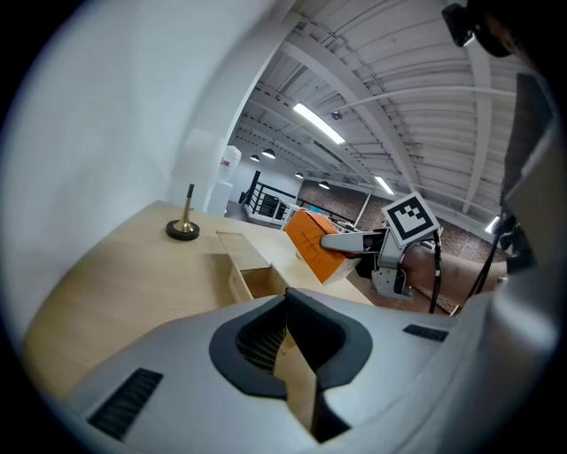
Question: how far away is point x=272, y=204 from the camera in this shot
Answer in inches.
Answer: 146.6 in.

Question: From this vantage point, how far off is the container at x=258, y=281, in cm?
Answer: 36.3 cm.

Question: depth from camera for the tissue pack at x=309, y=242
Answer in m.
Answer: 0.263 m.

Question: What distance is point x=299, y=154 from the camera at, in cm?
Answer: 434.9 cm.

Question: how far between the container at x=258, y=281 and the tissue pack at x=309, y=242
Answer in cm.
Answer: 20.4 cm.

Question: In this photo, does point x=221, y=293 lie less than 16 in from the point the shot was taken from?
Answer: Yes.

